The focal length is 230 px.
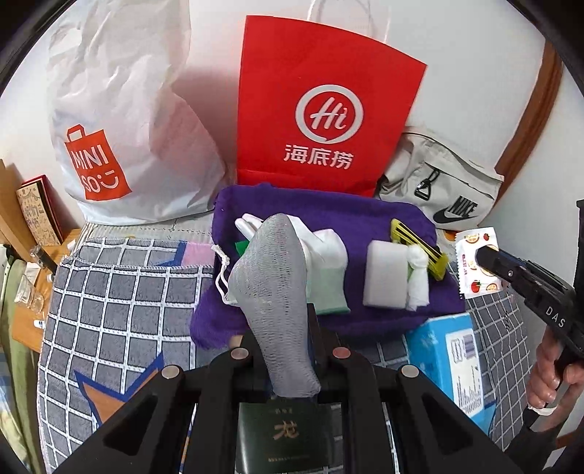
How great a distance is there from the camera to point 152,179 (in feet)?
0.674

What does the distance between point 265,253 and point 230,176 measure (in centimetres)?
27.7

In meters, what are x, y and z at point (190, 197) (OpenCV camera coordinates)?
(-0.130, -0.074, 0.271)

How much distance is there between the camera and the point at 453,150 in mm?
283

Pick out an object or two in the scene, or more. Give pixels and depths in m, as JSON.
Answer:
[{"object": "knotted white cloth", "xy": [418, 281], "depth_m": 0.256}, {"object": "dark green book", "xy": [285, 434], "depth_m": 0.127}, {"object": "purple towel", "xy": [329, 212], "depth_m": 0.342}, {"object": "red paper bag", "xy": [321, 106], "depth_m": 0.228}, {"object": "checked blanket", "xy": [120, 292], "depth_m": 0.220}, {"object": "mint cloth", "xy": [329, 292], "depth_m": 0.254}]

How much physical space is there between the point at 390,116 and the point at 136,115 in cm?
29.5

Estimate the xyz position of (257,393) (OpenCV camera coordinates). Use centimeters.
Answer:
(-1.0, 4.6, 6.3)

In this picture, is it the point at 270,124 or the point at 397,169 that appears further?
the point at 397,169

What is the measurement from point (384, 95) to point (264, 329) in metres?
0.293

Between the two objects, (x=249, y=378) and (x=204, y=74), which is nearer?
(x=249, y=378)

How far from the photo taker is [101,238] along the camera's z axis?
24.6cm

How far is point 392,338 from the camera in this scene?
24.9 centimetres

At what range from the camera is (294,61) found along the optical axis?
7.08 inches

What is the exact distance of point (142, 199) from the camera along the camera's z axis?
0.223m

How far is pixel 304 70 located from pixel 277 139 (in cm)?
10.1

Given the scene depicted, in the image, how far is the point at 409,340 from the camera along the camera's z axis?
243 millimetres

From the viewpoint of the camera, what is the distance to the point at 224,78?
26.1cm

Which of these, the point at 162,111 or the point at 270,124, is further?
the point at 270,124
